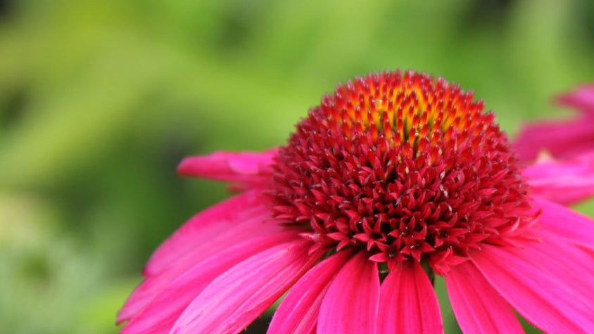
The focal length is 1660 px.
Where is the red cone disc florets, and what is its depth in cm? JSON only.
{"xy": [400, 171], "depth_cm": 23.0}
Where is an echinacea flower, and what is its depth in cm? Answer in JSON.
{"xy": [386, 255], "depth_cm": 22.5}
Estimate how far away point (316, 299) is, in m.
0.220
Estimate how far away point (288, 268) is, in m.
0.224
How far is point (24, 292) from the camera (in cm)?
33.6
